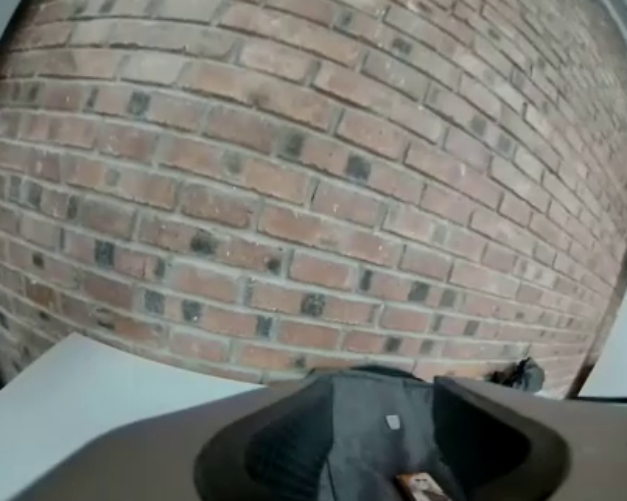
- Estimate the camera's range to point (385, 241). (Unit: inches)
= 15.2
- Find the distance between point (255, 171) and the camera. (Unit: inches)
= 13.9
- If I'm looking through this camera, how far away is point (593, 235)? (Unit: inches)
= 17.2
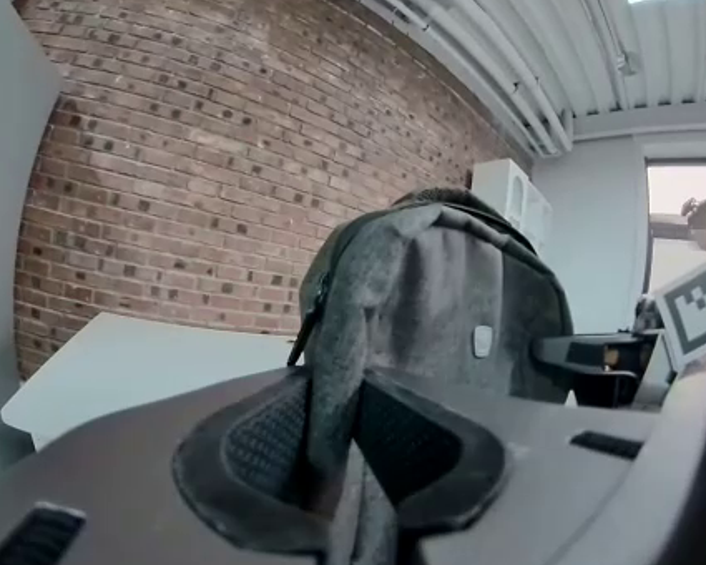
- Estimate the camera's range to point (301, 167). (Unit: inches)
= 37.7
- Find the distance between point (205, 195) and the camera. (Unit: inches)
= 30.8
- If I'm looking through this camera, how far away is point (467, 148)? (Unit: inches)
= 61.6
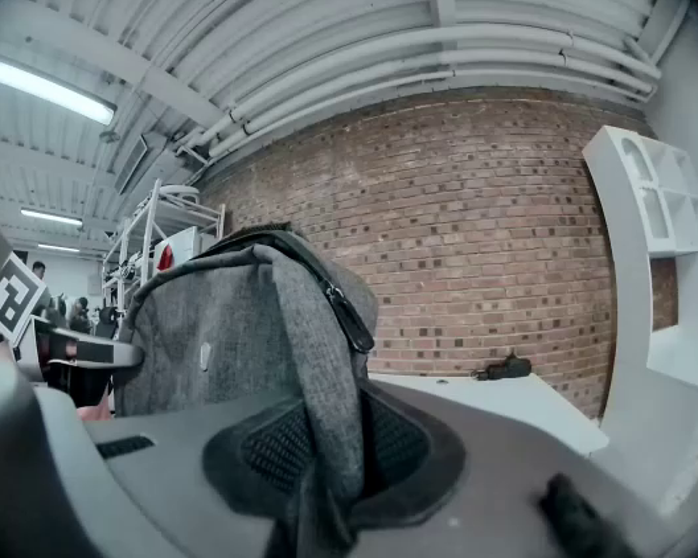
- Estimate the camera's range to point (395, 230). (Unit: inches)
= 42.8
- Find the distance between point (179, 376) and the camera. (Unit: inches)
= 5.2
- If I'm looking through this camera, how far away is point (321, 319)? (Unit: inches)
= 4.0
